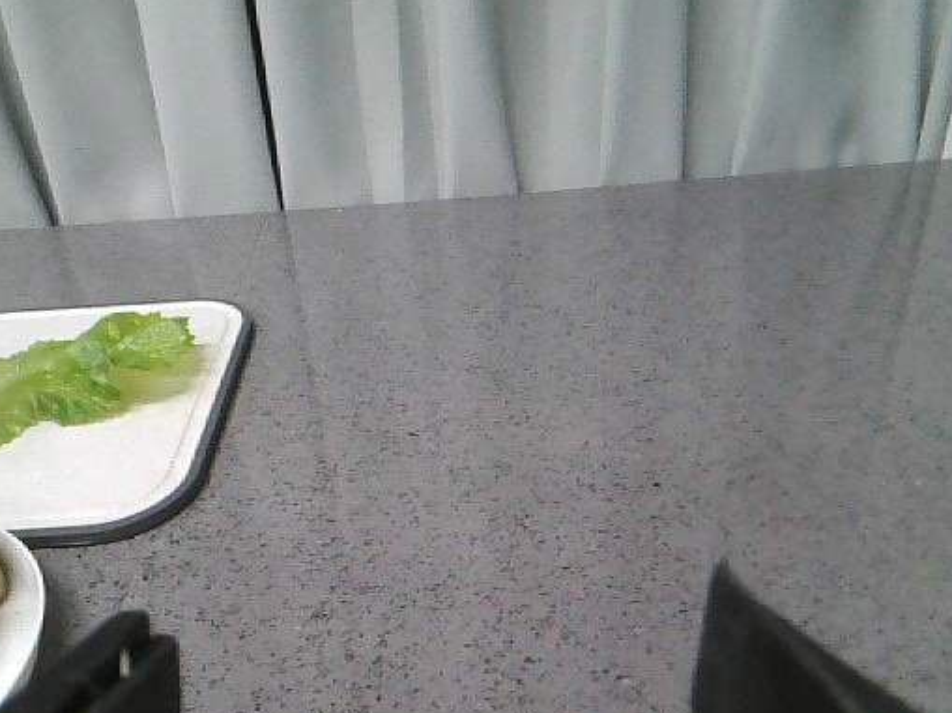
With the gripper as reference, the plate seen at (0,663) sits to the left.
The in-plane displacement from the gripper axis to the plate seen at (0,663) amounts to 0.160 meters left and 0.138 meters down.
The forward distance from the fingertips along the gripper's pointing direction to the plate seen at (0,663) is 0.196 meters.
